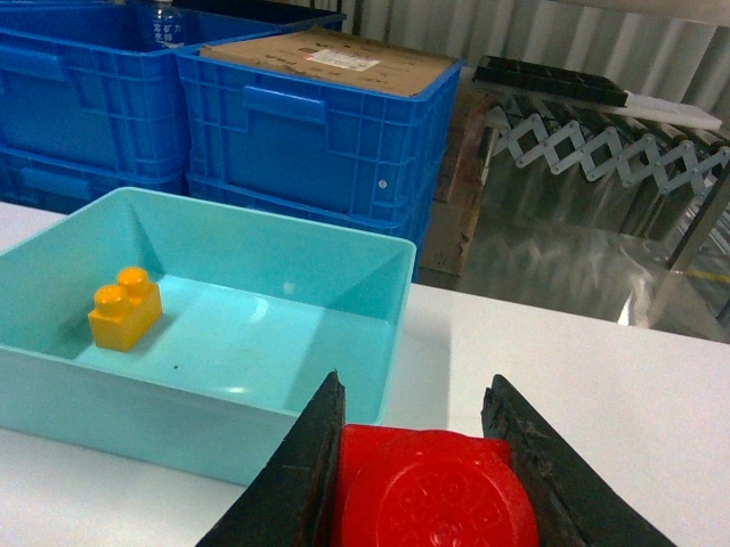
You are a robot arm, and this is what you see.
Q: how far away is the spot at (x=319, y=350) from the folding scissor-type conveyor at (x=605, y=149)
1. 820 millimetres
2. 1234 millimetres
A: 2. 1234 millimetres
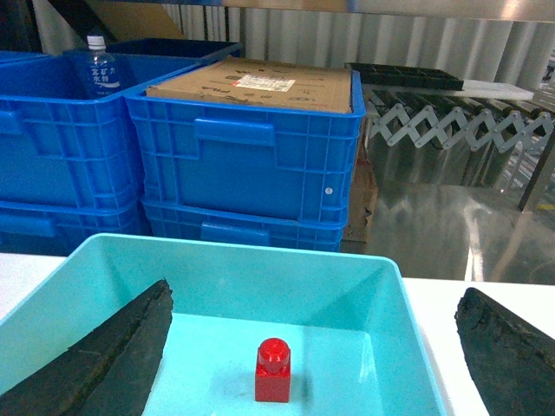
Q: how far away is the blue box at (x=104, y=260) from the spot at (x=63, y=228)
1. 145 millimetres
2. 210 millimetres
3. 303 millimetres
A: 2. 210 millimetres
